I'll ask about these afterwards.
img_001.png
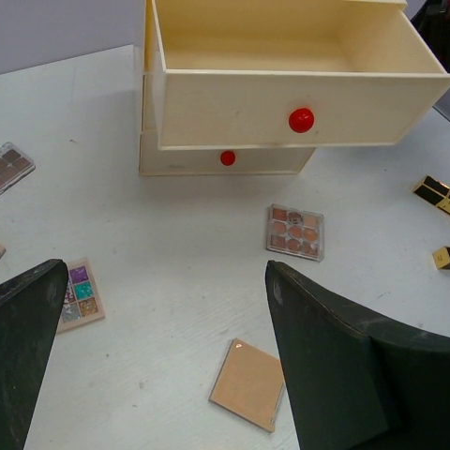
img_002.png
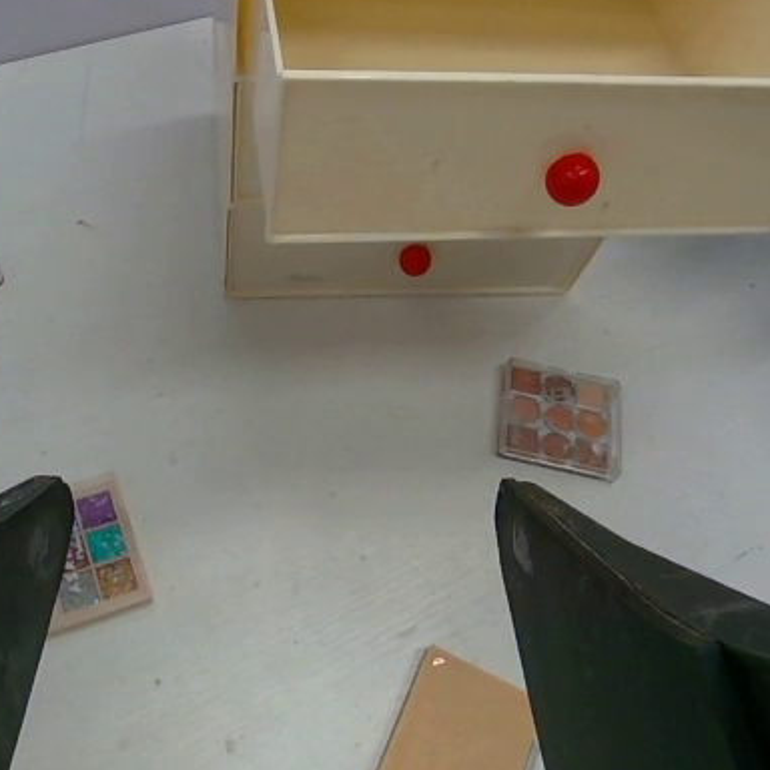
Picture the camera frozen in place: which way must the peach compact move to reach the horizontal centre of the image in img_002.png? left
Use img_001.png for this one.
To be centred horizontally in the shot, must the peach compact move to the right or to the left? left
